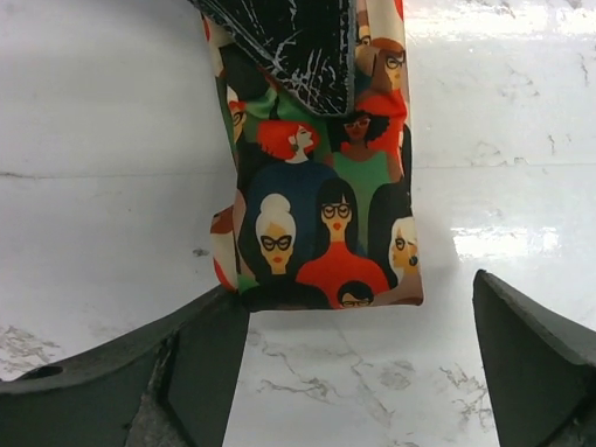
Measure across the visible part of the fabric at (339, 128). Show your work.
True span ≈ 5.2 cm
Edges: (228, 136), (409, 124)
Span in pixels = √((409 − 228)² + (136 − 124)²) = 181 px
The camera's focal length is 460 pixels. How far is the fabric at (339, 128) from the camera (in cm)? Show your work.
Distance from the camera = focal length × true span ÷ span in pixels = 460 × 5.2 ÷ 181 = 13.2 cm
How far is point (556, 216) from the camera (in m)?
0.165
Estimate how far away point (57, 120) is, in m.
0.143
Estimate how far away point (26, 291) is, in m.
0.155
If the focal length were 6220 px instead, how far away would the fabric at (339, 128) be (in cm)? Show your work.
Distance from the camera = focal length × true span ÷ span in pixels = 6220 × 5.2 ÷ 181 = 178.7 cm
